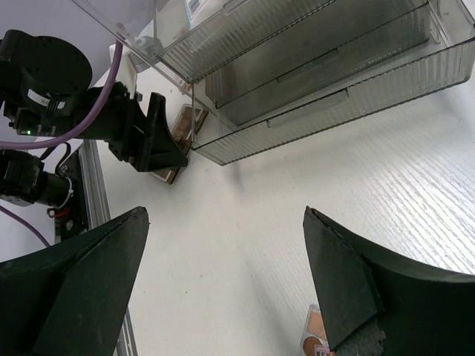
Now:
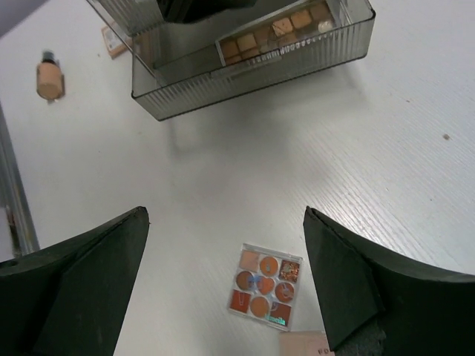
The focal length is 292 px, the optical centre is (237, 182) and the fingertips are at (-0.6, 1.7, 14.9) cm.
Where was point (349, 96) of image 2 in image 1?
[445, 125]
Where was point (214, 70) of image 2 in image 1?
[273, 118]
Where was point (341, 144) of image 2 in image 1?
[433, 189]
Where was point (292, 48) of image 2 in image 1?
[363, 86]
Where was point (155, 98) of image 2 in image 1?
[215, 146]
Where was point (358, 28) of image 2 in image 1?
[455, 51]
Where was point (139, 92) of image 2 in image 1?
[200, 143]
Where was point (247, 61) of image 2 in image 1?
[307, 106]
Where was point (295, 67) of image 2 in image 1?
[369, 102]
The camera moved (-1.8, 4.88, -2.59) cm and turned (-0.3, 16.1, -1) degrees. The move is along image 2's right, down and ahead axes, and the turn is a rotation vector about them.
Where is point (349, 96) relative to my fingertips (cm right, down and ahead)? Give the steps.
Match in image 1: (445, 125)
Lens distortion: small
Corrected for the turn = (445, 125) rotated by (0.3, -16.1, 1) degrees = (341, 134)
Shift in y = 134 − 96 = 38 px
Pixels from centre = 134 − 182 = -48 px
Depth = (focal length × move down − pixels from centre × move ahead) / shift = (292 × 4.88 − (-48) × (-2.59)) / 38 = (1424.96 − 124.32) / 38 = 1300.64 / 38 = 34.2 cm
Right of the camera = (x − centre x) × depth / focal length = (349 − 237) × 34.2 / 292 = 13.1 cm
Down from the camera = (y − centre y) × depth / focal length = (96 − 182) × 34.2 / 292 = -10.1 cm
Offset = (right, down, depth) − fingertips = (13.1, -10.1, 34.2) − (-0.6, 1.7, 14.9) = (13.7, -11.8, 19.3) cm
Is that point where the fingertips would close? no
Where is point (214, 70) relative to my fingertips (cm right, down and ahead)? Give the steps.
Match in image 1: (273, 118)
Lens distortion: small
Corrected for the turn = (273, 118) rotated by (0.3, -16.1, 1) degrees = (192, 116)
Shift in y = 116 − 70 = 46 px
Pixels from centre = 116 − 182 = -66 px
Depth = (focal length × move down − pixels from centre × move ahead) / shift = (292 × 4.88 − (-66) × (-2.59)) / 46 = (1424.96 − 170.94) / 46 = 1254.02 / 46 = 27.3 cm
Right of the camera = (x − centre x) × depth / focal length = (214 − 237) × 27.3 / 292 = -2.2 cm
Down from the camera = (y − centre y) × depth / focal length = (70 − 182) × 27.3 / 292 = -10.5 cm
Offset = (right, down, depth) − fingertips = (-2.2, -10.5, 27.3) − (-0.6, 1.7, 14.9) = (-1.6, -12.2, 12.4) cm
Is that point where the fingertips would close? no
